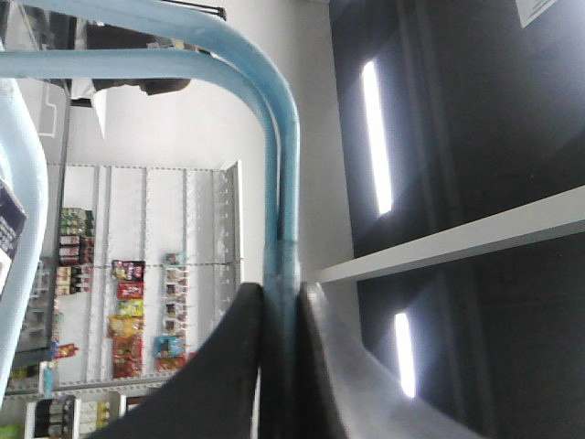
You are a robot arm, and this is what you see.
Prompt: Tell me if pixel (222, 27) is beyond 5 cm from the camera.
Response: yes

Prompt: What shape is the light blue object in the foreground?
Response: It is a smooth, rounded rim or tube that bends in a curve.

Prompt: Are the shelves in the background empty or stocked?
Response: The background shelves are stocked with colourful packaged items.

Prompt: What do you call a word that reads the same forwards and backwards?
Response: A palindrome

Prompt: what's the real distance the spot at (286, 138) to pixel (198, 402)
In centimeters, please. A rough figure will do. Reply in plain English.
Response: The distance separating the spot at (286, 138) and pixel (198, 402) is roughly 7 cm.

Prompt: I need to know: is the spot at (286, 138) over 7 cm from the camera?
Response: yes

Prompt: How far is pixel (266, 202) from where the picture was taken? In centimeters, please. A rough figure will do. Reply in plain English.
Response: From the lens, pixel (266, 202) is about 13 cm away.

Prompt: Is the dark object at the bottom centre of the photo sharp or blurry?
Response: It is blurry and out of focus.

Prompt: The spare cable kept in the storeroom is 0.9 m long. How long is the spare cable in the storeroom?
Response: 0.9 m

